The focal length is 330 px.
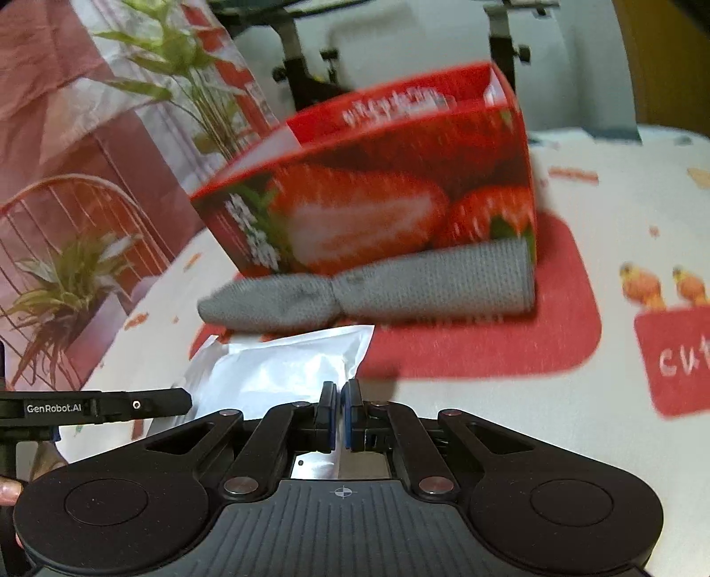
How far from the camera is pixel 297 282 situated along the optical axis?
11.29 inches

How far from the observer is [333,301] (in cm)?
26.3

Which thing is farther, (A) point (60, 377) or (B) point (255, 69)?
(B) point (255, 69)

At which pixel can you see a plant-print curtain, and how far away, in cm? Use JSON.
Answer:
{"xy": [111, 133], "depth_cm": 44.1}

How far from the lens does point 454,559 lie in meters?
0.036

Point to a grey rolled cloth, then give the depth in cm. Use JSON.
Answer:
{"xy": [364, 288], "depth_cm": 24.6}

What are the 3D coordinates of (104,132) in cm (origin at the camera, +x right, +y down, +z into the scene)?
(-43.1, -32.6, 42.8)

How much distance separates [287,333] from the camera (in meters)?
0.291

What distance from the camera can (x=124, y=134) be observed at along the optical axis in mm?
465

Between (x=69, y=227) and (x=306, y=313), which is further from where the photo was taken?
(x=69, y=227)

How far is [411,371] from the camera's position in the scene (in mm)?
212

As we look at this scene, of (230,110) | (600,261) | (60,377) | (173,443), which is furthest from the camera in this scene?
(230,110)

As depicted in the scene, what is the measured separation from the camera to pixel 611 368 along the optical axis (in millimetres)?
143

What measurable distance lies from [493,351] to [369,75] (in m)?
1.162

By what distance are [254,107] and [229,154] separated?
18.2cm

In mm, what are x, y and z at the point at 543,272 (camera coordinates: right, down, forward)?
(154, -29, 215)

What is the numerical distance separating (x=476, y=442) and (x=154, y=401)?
239 mm

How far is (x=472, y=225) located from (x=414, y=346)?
0.096 meters

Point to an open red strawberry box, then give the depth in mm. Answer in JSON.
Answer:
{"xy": [377, 186], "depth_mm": 223}

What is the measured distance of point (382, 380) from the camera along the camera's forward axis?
21.7 centimetres
